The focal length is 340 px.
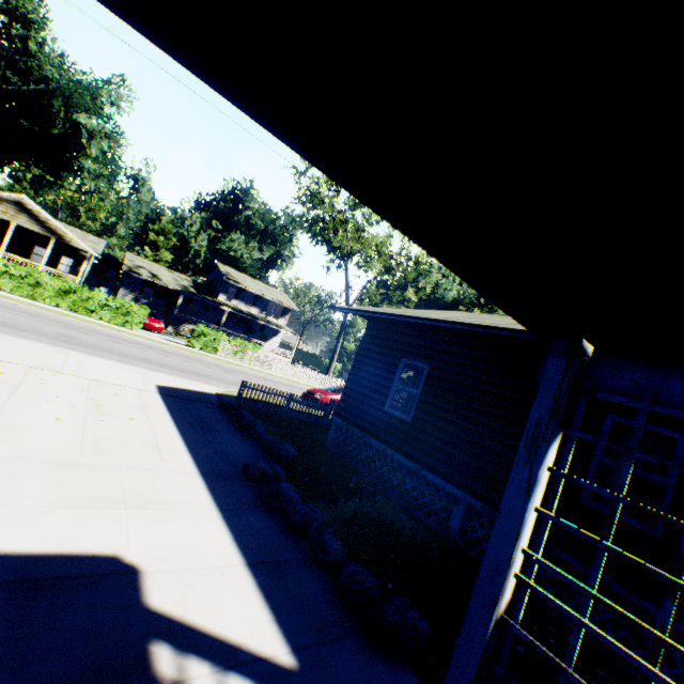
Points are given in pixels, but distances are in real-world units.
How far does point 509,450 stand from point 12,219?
3692cm

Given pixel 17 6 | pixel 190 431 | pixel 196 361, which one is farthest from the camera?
pixel 17 6

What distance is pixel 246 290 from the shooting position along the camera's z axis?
45.4 metres

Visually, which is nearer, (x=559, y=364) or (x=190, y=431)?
(x=559, y=364)

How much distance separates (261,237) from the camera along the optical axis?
212 feet

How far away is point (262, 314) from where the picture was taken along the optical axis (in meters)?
47.2

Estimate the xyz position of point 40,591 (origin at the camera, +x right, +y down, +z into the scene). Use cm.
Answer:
(-266, 220, 301)

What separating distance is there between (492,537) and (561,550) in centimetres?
406

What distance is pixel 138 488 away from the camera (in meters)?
5.11

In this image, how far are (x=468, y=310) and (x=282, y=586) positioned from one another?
79.5 metres

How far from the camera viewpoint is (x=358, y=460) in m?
11.2

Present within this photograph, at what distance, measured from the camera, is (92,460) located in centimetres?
545

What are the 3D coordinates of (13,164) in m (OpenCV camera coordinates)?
(-57.33, -31.04, 59.66)

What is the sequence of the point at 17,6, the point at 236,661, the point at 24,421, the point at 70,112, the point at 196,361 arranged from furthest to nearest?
the point at 70,112, the point at 17,6, the point at 196,361, the point at 24,421, the point at 236,661

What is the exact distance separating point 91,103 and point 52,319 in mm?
51533

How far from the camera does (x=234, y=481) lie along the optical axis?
6500 mm

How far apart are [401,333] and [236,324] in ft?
126

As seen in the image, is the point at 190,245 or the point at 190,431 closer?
the point at 190,431

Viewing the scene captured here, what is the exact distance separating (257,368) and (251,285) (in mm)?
20843

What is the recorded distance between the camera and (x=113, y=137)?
50625 mm

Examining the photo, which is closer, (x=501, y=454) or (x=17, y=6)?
(x=501, y=454)

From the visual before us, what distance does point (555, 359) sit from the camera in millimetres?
3111

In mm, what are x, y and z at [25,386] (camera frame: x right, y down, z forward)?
(-6877, 963, 7422)
